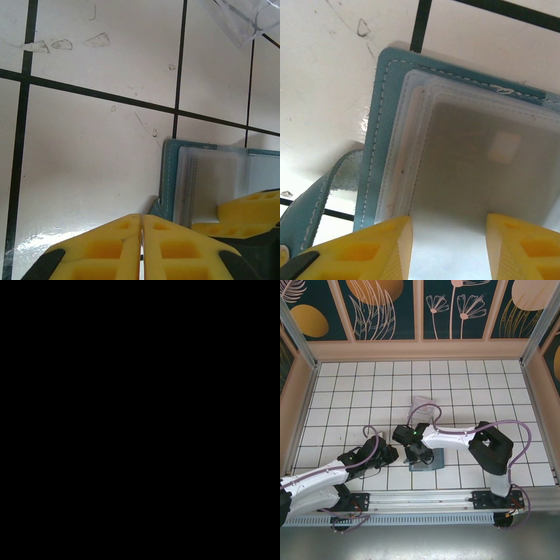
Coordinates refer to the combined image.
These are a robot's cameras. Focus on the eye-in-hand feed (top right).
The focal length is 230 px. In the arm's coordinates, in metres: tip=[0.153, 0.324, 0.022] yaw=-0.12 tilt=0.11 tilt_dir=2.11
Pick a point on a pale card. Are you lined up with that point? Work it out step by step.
Pale card: pixel (506, 147)
Spot straight below the gripper: (449, 219)
Gap right in the image ~ 0.022 m
Gap up in the image ~ 0.033 m
Image right, in the arm's axes = (cos(yaw), sin(yaw)) = (cos(-0.12), sin(-0.12)) = (0.993, -0.120)
Image up, in the arm's axes = (-sin(yaw), cos(yaw)) = (0.120, 0.993)
Move = gap right * image right + gap up * image up = 0.022 * (0.993, -0.120) + 0.033 * (0.120, 0.993) = (0.026, 0.030) m
New position = tip + move = (0.153, 0.324) + (0.026, 0.030) = (0.179, 0.354) m
Distance to move = sqrt(0.026**2 + 0.030**2) = 0.040 m
Lined up (within 0.02 m)? 0.040 >= 0.02, so no
